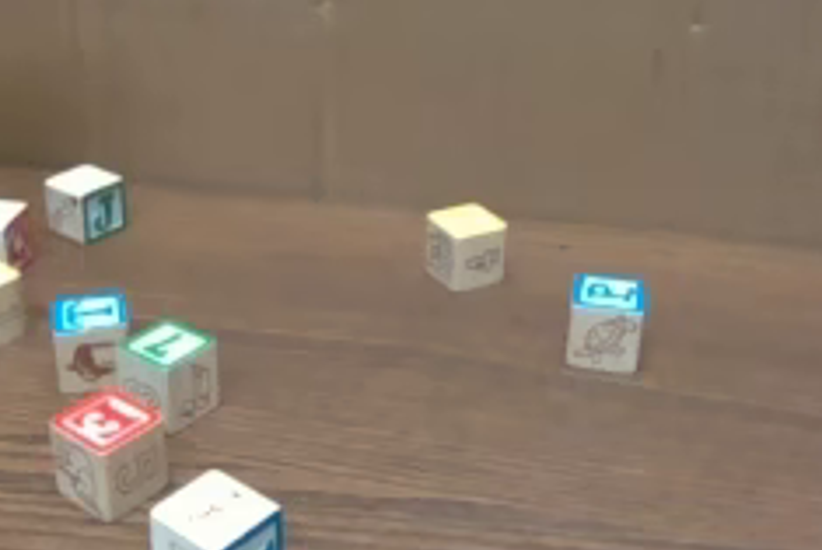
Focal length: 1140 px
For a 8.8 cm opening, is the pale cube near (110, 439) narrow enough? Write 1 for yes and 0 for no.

1

